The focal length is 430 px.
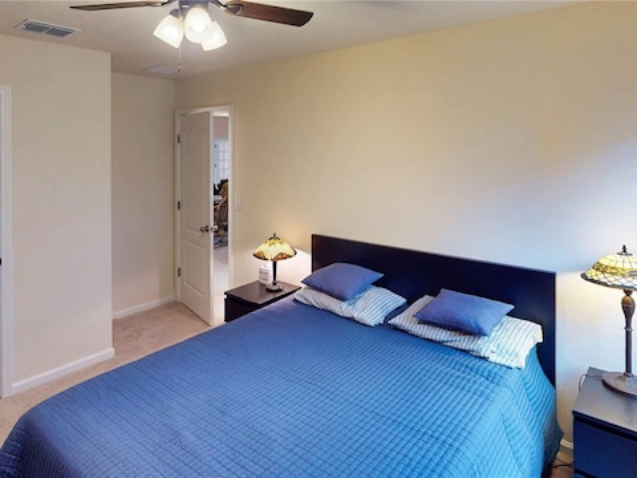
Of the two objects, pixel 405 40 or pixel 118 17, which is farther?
pixel 405 40

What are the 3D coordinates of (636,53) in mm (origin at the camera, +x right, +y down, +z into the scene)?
(1488, -871, 2158)

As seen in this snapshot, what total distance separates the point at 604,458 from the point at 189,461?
1.70 meters

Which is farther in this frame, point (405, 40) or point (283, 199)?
point (283, 199)

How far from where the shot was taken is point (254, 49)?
3131mm

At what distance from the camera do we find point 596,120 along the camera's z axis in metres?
2.27

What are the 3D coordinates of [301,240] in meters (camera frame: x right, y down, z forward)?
(-0.14, 0.02, 3.55)

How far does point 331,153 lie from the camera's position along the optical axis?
3281 mm

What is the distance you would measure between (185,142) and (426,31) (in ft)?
8.60

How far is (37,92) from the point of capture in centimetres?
281

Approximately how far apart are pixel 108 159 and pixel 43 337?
1.40 m

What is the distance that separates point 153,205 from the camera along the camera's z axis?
445cm

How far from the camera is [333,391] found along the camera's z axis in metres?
1.86

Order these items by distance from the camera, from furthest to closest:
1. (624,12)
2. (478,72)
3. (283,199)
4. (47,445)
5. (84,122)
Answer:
(283,199)
(84,122)
(478,72)
(624,12)
(47,445)

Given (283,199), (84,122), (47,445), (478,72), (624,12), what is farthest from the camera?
(283,199)

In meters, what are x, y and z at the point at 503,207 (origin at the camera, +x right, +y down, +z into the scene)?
(1.05, -0.18, 2.57)

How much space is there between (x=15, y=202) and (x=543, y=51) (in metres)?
3.31

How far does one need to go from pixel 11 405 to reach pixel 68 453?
5.94 feet

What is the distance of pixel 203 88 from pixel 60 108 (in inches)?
59.0

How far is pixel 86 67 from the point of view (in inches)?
120

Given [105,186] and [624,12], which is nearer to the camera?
[624,12]

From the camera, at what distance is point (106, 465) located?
134cm

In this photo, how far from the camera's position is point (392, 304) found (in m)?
2.78
